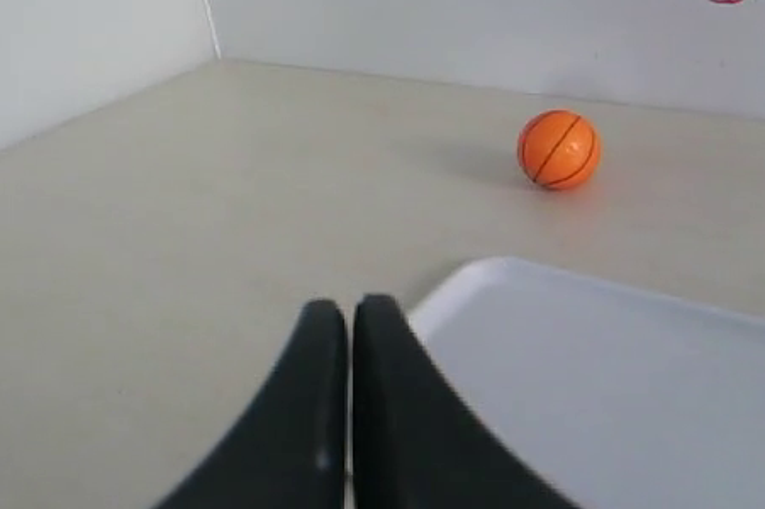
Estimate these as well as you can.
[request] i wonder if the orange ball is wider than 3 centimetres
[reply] yep
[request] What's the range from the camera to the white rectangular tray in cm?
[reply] 53.2 centimetres
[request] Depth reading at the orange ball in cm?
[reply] 59.4 centimetres
